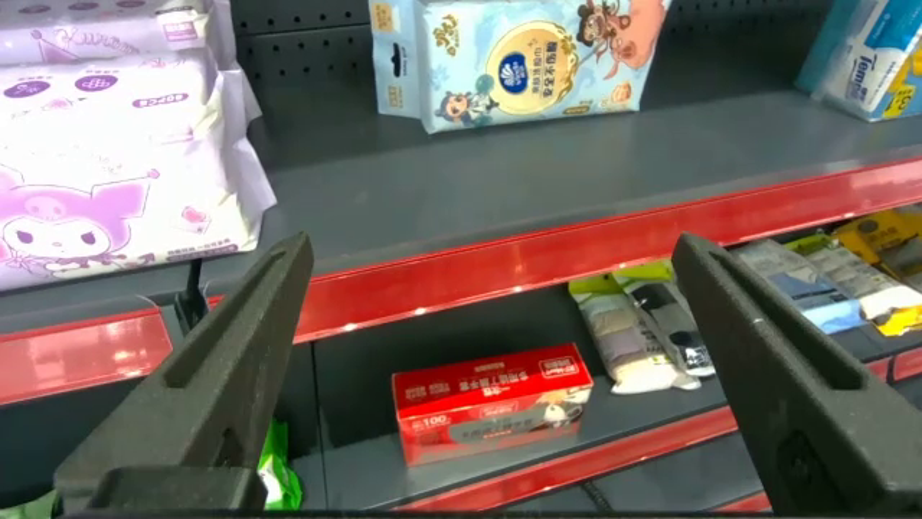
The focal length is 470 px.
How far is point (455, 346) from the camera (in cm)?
76.9
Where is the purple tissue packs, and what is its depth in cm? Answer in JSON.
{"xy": [101, 159], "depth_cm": 24.2}
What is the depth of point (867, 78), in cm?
41.9
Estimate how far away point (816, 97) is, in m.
0.46
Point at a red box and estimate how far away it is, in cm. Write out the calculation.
Location: (490, 401)
Edge pixels: (396, 420), (593, 384)
Span in the image = sqrt((593 - 396)^2 + (420 - 384)^2) = 200 px
Real span: about 23.8 cm
Depth = focal length * real span / span in the image = 470 * 23.8 / 200 = 55.9 cm
